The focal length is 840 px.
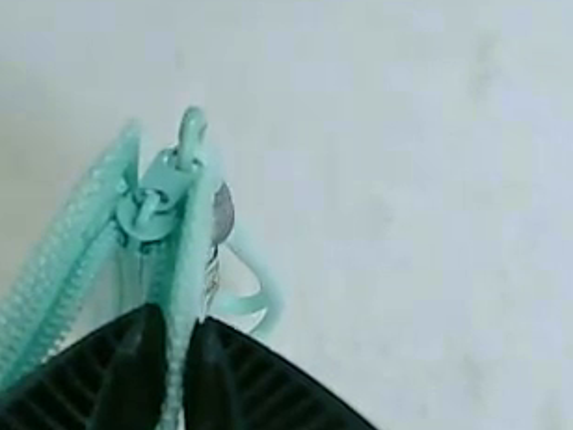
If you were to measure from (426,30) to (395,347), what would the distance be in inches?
4.74

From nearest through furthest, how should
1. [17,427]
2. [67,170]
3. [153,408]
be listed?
1. [17,427]
2. [153,408]
3. [67,170]

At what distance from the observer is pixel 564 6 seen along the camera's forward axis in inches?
13.12

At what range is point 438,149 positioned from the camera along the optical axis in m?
0.318

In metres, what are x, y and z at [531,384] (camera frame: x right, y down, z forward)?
(0.087, 0.061, 0.309)

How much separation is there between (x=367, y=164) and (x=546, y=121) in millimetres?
70

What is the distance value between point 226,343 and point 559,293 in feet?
0.694

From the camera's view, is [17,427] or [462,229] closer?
[17,427]

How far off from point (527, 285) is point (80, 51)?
18.6 centimetres

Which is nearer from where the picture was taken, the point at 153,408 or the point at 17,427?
the point at 17,427

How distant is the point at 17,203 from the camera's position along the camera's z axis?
0.296 m

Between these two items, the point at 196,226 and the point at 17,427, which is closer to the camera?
the point at 17,427

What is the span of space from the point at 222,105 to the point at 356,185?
5.8cm

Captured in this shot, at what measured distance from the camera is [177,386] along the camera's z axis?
139mm

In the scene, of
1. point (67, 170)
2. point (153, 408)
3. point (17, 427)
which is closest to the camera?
point (17, 427)

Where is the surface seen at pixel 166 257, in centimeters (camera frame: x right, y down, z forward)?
(-2.3, 0.8, 15.9)

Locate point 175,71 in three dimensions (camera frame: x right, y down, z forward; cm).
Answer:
(-4.1, -5.4, 31.1)

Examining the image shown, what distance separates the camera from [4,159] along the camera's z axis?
11.75 inches

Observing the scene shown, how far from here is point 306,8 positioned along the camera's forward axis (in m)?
0.321

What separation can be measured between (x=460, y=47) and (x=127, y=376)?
0.238 m

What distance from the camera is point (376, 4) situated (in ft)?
1.064

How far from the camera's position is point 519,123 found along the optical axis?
1.061ft

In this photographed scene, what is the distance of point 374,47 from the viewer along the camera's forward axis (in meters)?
0.322
